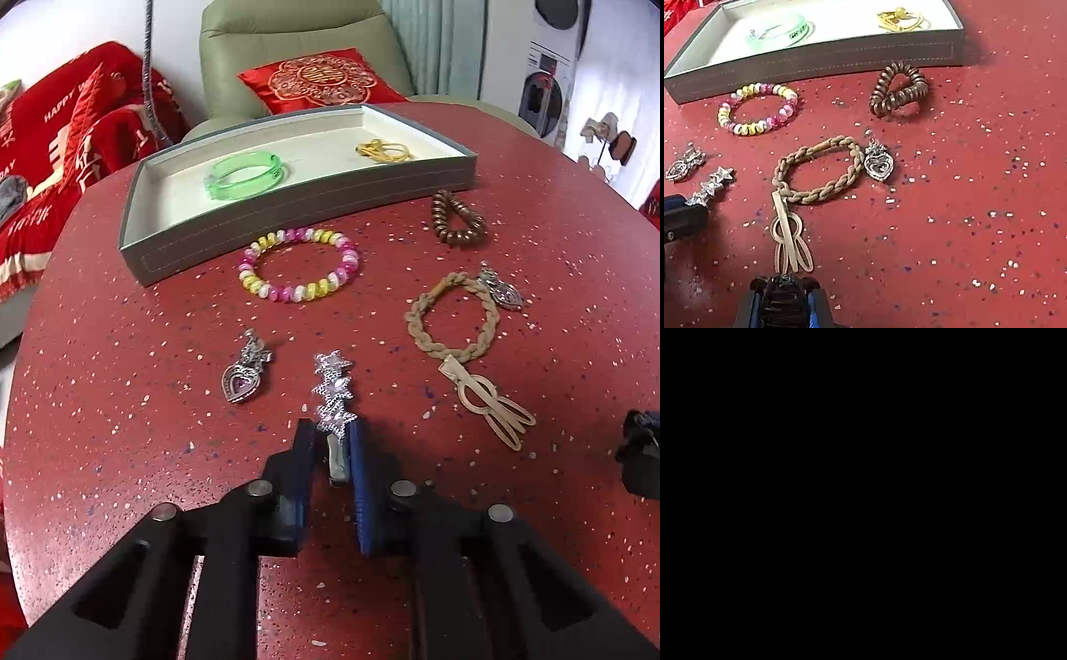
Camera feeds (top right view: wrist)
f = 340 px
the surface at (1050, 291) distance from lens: 15.0 centimeters.
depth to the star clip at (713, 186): 22.0 centimeters.
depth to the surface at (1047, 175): 19.9 centimeters.
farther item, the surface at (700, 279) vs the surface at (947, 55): The surface at (947, 55).
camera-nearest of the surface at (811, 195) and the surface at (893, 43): The surface at (811, 195).
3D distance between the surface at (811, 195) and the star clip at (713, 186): 7.7 centimeters.
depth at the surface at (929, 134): 23.2 centimeters.
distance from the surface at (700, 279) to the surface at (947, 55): 25.7 centimeters.
